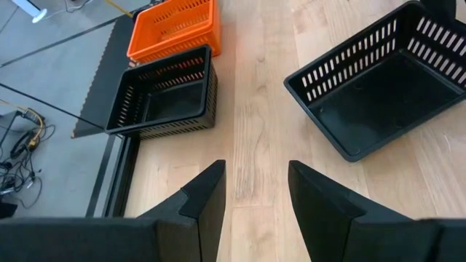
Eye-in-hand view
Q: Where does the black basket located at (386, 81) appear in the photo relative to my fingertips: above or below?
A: above
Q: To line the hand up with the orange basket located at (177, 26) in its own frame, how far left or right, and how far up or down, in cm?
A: 12.4 left; 9.5 up
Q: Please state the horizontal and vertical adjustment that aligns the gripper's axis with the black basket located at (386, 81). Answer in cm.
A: 16.2 right; 2.0 up
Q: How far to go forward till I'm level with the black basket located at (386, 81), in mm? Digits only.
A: 176
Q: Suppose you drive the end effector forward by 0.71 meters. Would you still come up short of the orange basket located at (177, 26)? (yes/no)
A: no
